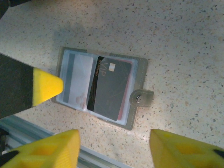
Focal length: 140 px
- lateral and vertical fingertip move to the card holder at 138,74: 33 mm to the right / 3 mm up
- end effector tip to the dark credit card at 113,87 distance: 109 mm
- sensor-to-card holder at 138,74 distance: 186 mm
